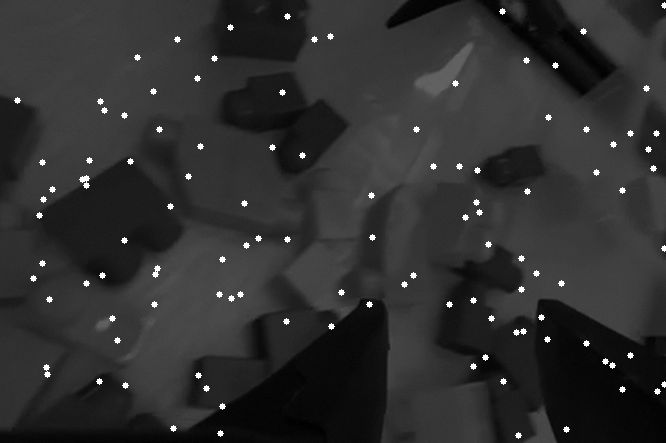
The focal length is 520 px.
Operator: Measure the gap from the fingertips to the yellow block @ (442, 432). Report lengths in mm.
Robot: 278 millimeters
